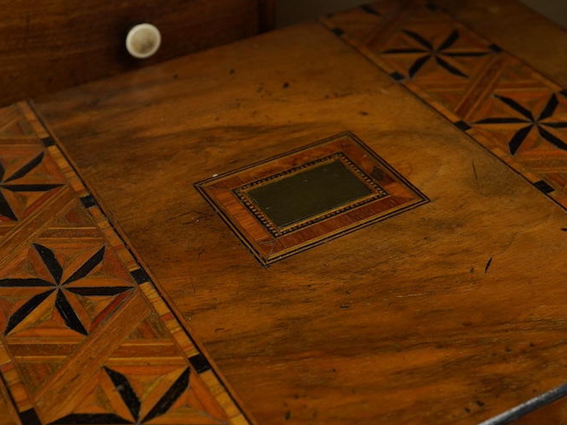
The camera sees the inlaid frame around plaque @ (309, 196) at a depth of 41.7 centimetres.
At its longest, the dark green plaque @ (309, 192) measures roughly 3.4 centimetres.
